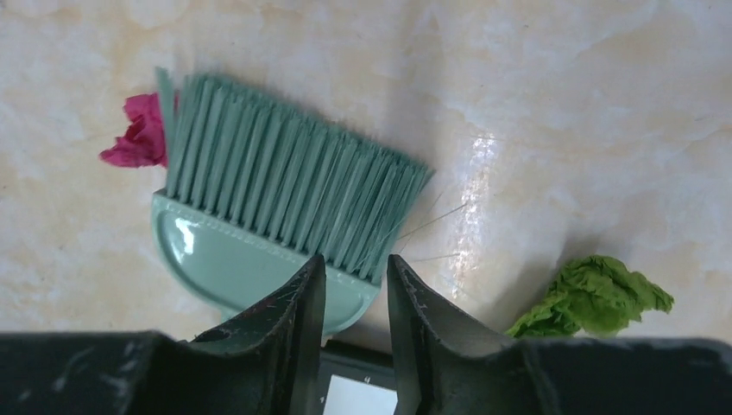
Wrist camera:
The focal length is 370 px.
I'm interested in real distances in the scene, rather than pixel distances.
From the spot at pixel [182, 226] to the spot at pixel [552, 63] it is 0.188 m.
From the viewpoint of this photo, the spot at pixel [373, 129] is 0.170 m away.
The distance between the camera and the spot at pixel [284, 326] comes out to 0.079 m.
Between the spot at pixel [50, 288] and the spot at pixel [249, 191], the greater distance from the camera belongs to the spot at pixel [50, 288].
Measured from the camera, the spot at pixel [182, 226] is 0.190 m away.
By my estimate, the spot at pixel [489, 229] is 0.178 m from the camera.
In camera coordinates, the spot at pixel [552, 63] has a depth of 0.152 m.
